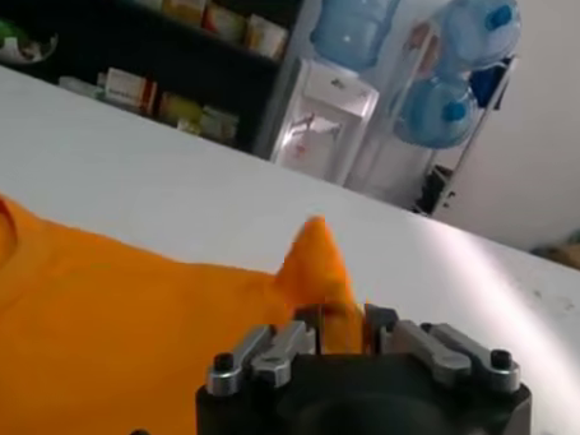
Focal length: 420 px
[request] How far does the spot at (88, 52) lie from the point of view of this shot?
[reply] 1.71 m
[request] How far does the spot at (501, 337) lie from the point of view of this shot?
[reply] 0.40 m
[request] How far does the spot at (149, 351) lie from the point of view of this shot?
[reply] 0.24 m
[request] How far does the spot at (319, 66) lie from the point of view of this shot?
[reply] 1.43 m
[request] How far does the spot at (455, 32) lie from the point of view of this shot?
[reply] 1.37 m
[request] How far does the spot at (265, 232) lie from the point of view of this shot?
[reply] 0.42 m
[request] Let me know the depth of the spot at (343, 86).
[reply] 1.43 m
